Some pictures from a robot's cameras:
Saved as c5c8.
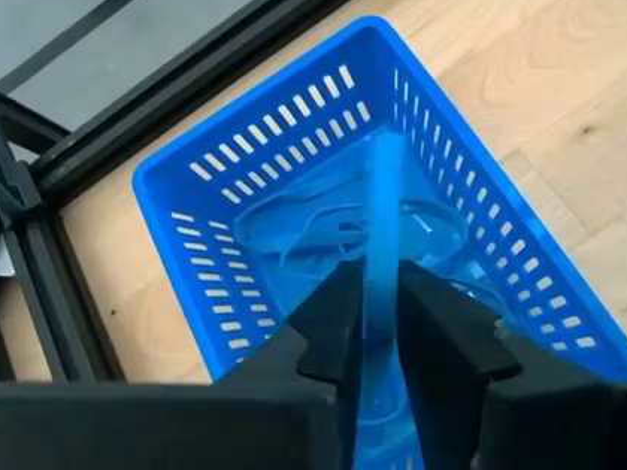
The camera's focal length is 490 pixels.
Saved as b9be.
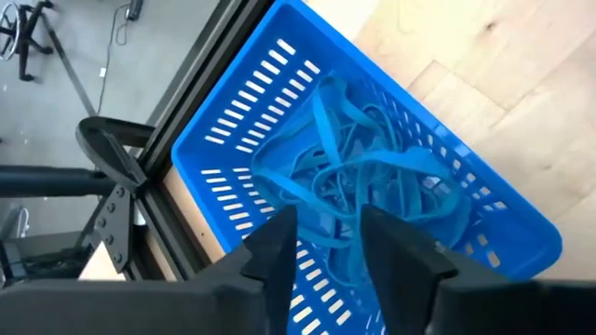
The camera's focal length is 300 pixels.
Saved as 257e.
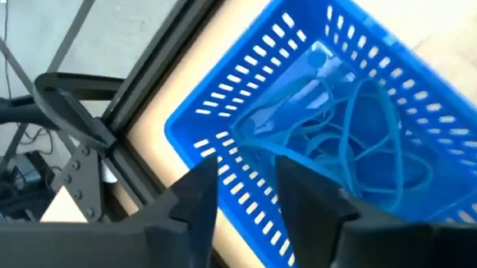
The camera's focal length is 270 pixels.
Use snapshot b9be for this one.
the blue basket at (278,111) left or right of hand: left
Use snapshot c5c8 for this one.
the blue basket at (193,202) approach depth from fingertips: 0.095m
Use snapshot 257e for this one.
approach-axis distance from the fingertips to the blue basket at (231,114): 0.081m
